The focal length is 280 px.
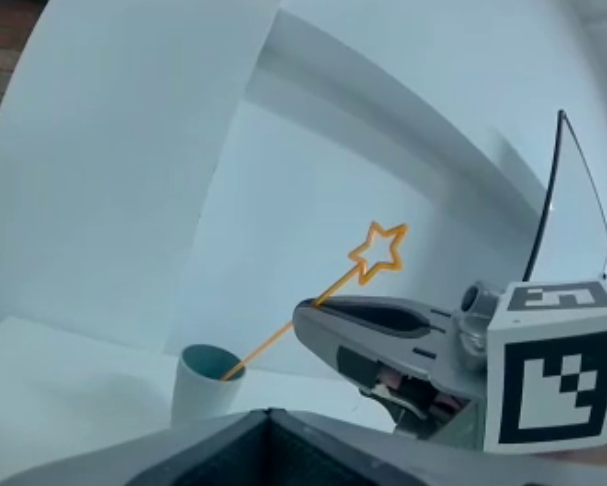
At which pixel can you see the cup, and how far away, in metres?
(208, 385), 0.248 metres

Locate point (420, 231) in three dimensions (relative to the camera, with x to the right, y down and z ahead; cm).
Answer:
(36.8, -4.2, 86.6)

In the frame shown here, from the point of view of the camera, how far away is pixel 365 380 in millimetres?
150

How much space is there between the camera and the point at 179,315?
604 millimetres

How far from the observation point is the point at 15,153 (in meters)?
0.30

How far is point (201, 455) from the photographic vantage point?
0.192 feet

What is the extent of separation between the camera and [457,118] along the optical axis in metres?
0.68

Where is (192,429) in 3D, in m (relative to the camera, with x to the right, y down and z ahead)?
(-0.035, 0.062, 0.074)

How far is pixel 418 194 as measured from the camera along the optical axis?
84.2cm

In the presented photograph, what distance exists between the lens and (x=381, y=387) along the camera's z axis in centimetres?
14.7

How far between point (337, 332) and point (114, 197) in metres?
0.41

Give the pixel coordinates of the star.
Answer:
(379,247)

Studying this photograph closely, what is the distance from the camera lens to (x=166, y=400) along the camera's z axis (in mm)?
328

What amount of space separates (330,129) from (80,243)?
61.1cm

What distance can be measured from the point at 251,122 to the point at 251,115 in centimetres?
1.7

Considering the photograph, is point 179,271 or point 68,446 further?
point 179,271

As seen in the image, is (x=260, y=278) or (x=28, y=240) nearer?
(x=28, y=240)

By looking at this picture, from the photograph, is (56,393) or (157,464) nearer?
(157,464)

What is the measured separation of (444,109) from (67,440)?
0.94 meters
